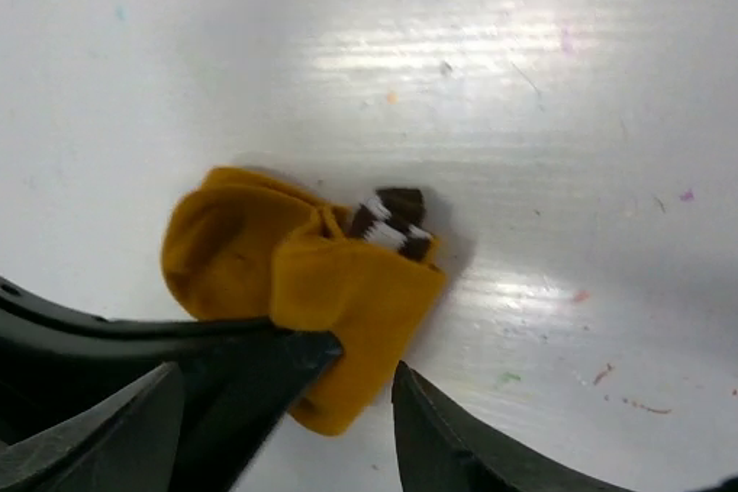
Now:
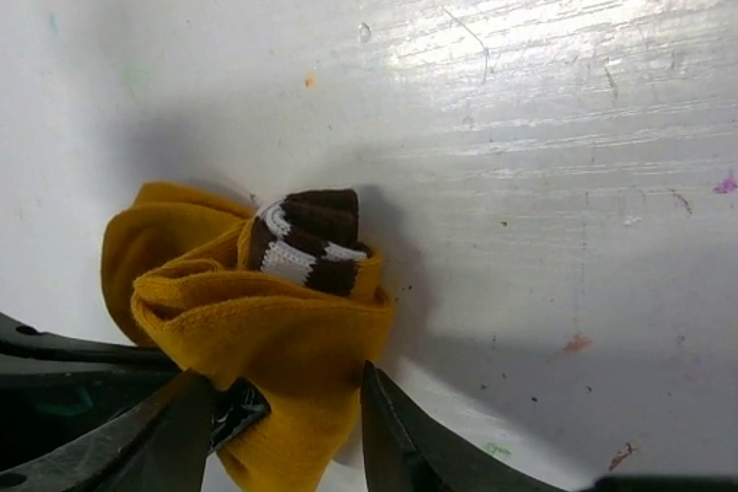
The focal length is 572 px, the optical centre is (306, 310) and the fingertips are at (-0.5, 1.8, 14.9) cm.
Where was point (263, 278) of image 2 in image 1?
[373, 245]
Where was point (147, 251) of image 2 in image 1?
[217, 226]
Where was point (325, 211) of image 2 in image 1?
[411, 199]
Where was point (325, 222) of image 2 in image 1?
[411, 211]
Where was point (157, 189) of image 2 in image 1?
[230, 173]
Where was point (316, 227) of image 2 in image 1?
[406, 214]
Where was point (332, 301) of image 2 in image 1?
[416, 265]
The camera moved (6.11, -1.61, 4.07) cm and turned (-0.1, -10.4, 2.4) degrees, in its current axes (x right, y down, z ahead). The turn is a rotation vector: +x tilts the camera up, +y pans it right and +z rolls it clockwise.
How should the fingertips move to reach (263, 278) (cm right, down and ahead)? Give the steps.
In image 1: (373, 245)
Lens distortion: small
Without the rotation = (373, 245) rotated by (0.1, 10.4, -2.4) degrees = (479, 236)
Parallax in x = 479 - 263 = 216 px
Pixels from centre = 479 - 306 = 173 px
Depth = (focal length * move right - pixels from centre * move ahead) / parallax = (572 * 6.11 - 173 * 4.07) / 216 = (3494.92 - 704.11) / 216 = 2790.81 / 216 = 12.9 cm
Right of the camera = (x - centre x) * depth / focal length = (263 - 306) * 12.9 / 572 = -1.0 cm
Down from the camera = (y - centre y) * depth / focal length = (278 - 310) * 12.9 / 572 = -0.7 cm
Offset = (right, down, depth) - fingertips = (-1.0, -0.7, 12.9) - (-0.5, 1.8, 14.9) = (-0.5, -2.5, -2.0) cm
Between the fingers? no
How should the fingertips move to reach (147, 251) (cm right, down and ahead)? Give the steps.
In image 1: (217, 226)
Lens distortion: small
Without the rotation = (217, 226) rotated by (0.1, 10.4, -2.4) degrees = (318, 228)
Parallax in x = 318 - 147 = 171 px
Pixels from centre = 318 - 306 = 12 px
Depth = (focal length * move right - pixels from centre * move ahead) / parallax = (572 * 6.11 - 12 * 4.07) / 171 = (3494.92 - 48.84) / 171 = 3446.08 / 171 = 20.2 cm
Right of the camera = (x - centre x) * depth / focal length = (147 - 306) * 20.2 / 572 = -5.6 cm
Down from the camera = (y - centre y) * depth / focal length = (251 - 310) * 20.2 / 572 = -2.1 cm
Offset = (right, down, depth) - fingertips = (-5.6, -2.1, 20.2) - (-0.5, 1.8, 14.9) = (-5.1, -3.9, 5.3) cm
Between the fingers? no
